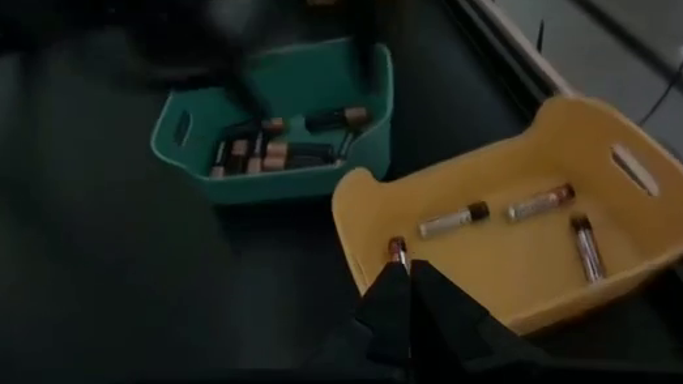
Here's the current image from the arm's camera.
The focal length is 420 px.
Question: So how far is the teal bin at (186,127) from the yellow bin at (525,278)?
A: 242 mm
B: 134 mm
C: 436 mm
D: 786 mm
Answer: A

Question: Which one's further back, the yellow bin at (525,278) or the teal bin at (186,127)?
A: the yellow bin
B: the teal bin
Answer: B

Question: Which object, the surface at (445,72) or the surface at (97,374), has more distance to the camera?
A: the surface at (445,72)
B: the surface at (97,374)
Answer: A

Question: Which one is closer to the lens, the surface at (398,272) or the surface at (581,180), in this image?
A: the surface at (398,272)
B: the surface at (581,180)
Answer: A

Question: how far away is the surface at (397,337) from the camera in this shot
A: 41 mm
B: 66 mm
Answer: B

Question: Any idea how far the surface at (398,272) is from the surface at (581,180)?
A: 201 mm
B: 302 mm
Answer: A

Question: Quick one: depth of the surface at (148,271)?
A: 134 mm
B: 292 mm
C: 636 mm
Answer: B

